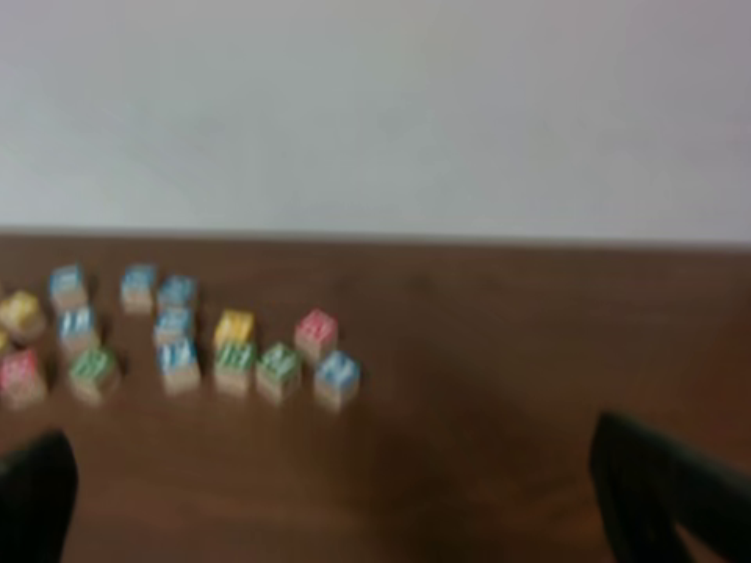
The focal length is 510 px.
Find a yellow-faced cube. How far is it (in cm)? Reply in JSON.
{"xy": [237, 322], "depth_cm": 47.7}
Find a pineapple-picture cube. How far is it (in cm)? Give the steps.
Location: (237, 354)
Endpoints: (231, 392), (237, 342)
Size in the image = √((237 − 231)² + (392 − 342)²) = 50 px
Physical size ≈ 4.6 cm
Distance from the camera = focal length × physical size ÷ size in the image = 510 × 4.6 ÷ 50 = 46.9 cm
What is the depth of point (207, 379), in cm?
46.6
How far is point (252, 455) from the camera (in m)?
0.410
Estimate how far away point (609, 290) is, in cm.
56.5
